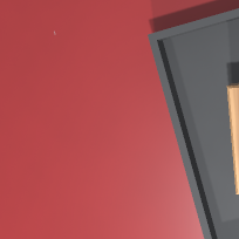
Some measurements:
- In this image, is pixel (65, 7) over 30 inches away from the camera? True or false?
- false
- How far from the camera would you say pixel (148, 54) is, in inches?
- 15.0 inches
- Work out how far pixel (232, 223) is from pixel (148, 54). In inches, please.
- 4.7 inches
